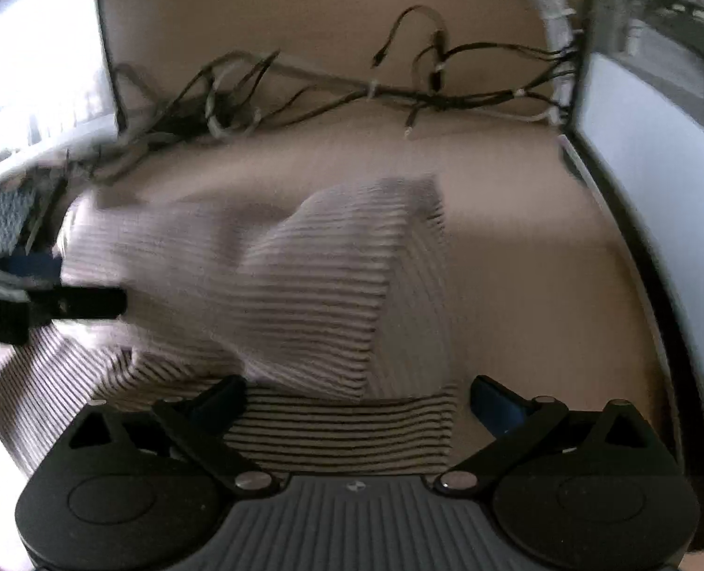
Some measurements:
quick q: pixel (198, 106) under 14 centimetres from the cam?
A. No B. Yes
A.
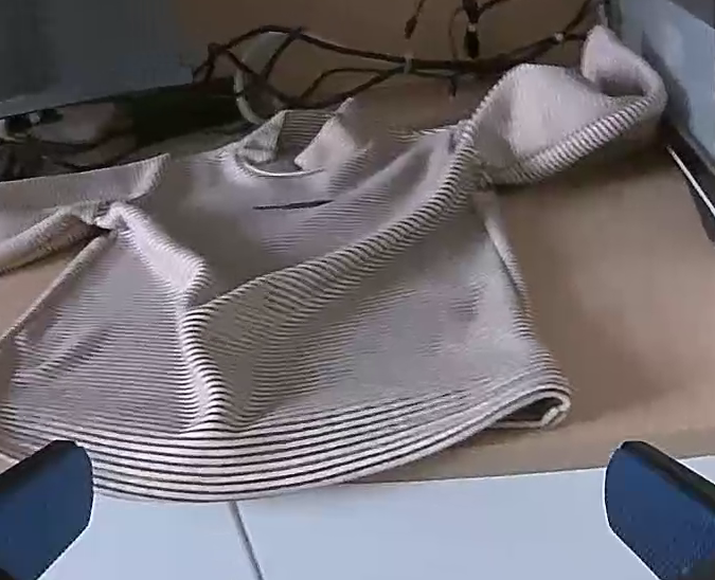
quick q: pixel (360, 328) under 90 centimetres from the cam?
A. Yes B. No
A.
